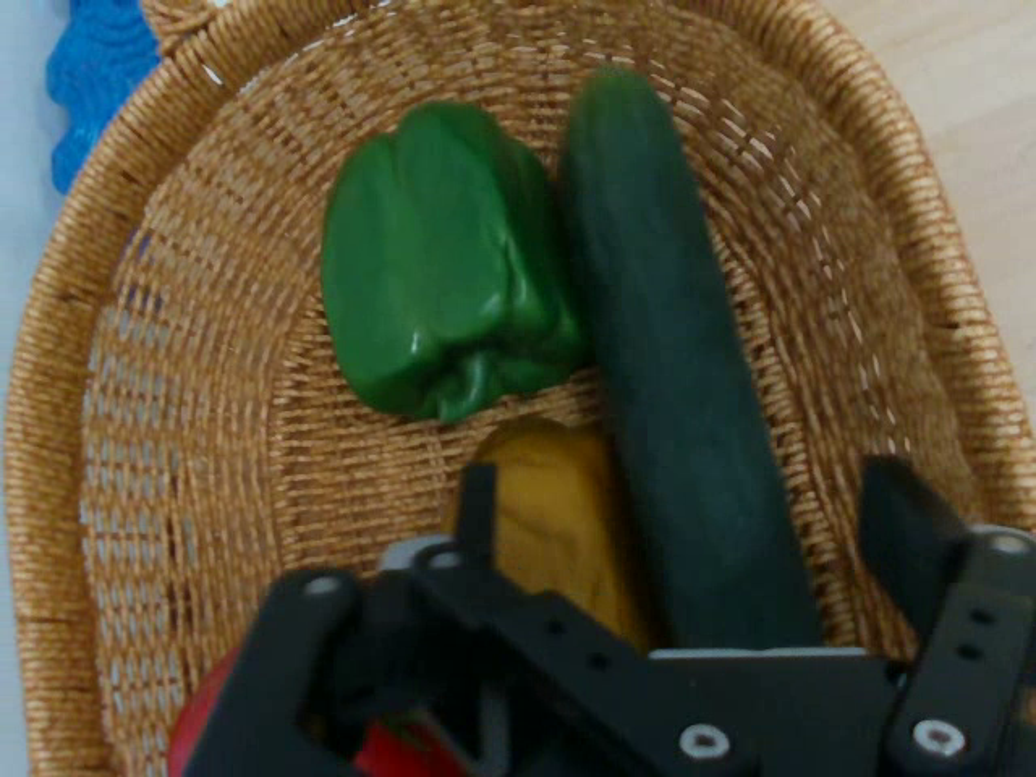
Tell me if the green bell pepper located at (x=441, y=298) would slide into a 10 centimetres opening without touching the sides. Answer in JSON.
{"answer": true}
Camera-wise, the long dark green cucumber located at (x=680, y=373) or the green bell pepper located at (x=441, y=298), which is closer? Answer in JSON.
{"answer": "long dark green cucumber"}
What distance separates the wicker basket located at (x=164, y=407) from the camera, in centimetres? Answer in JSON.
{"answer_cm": 32.2}
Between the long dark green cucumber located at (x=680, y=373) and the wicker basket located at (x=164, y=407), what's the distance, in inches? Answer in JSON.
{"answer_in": 7.1}
